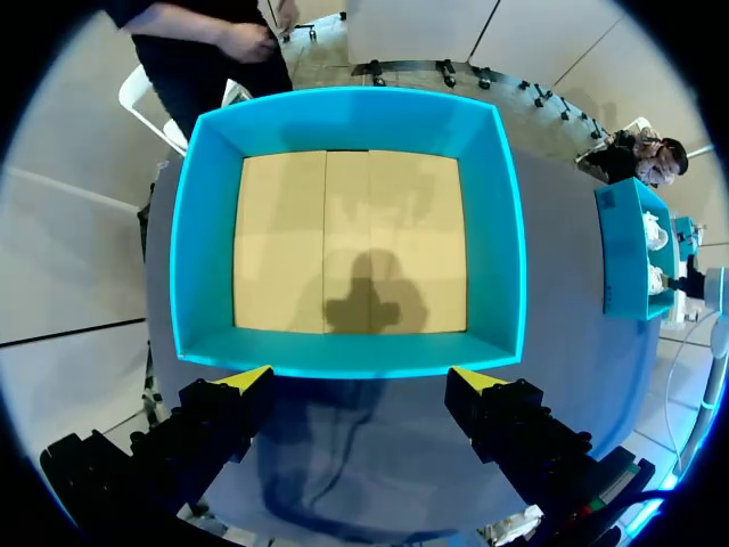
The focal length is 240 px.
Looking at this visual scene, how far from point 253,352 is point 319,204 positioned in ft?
0.73

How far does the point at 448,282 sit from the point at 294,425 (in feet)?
1.12

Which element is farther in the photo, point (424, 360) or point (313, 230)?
point (313, 230)

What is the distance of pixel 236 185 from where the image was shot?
1.074ft

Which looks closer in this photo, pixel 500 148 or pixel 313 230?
pixel 500 148

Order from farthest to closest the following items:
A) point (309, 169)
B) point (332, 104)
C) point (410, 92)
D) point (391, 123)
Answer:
point (309, 169)
point (391, 123)
point (332, 104)
point (410, 92)

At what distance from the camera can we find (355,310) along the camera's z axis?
13.36 inches

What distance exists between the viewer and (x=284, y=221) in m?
0.34

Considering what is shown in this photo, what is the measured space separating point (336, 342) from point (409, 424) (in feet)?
0.66

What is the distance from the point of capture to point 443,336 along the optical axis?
315mm

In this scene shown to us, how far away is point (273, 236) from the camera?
0.34 m

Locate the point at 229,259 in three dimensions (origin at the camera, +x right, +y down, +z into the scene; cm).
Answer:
(-20.1, -3.0, 32.6)

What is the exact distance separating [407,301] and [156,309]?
46.4cm

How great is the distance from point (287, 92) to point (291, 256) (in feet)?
0.74

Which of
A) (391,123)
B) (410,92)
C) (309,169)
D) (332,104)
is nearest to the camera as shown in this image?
(410,92)

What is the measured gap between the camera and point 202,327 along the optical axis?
0.819 feet

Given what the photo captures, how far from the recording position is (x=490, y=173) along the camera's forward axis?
245mm

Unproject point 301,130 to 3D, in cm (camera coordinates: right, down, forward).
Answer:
(-8.4, -20.5, 28.0)

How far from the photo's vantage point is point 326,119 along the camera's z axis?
0.26 metres

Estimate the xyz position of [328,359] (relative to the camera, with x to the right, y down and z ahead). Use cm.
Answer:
(-3.4, 8.1, 23.1)

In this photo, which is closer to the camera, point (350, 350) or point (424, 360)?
point (424, 360)

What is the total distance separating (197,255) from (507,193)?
36.6cm

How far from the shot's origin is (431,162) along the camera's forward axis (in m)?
0.34
